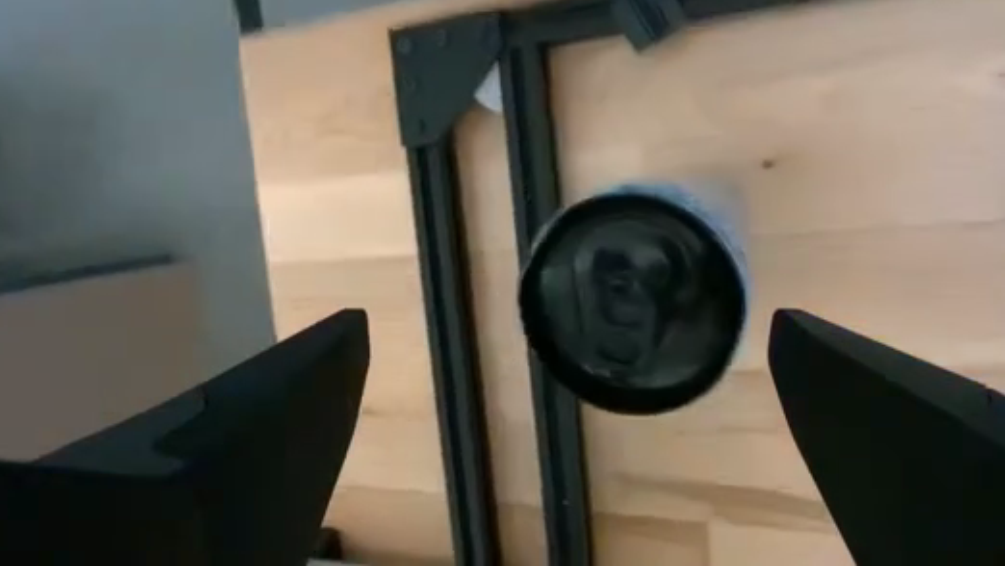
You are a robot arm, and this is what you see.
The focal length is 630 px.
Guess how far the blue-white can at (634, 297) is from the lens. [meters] 0.153 meters from the camera.
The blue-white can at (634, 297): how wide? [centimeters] Somewhere near 5.4 centimeters.
